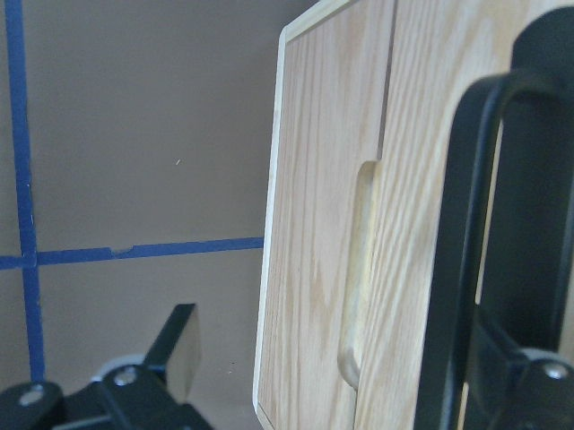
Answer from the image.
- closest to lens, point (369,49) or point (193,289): point (369,49)
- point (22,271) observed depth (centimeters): 30.0
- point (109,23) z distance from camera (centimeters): 30.0
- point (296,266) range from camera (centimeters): 30.6
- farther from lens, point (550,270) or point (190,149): point (190,149)
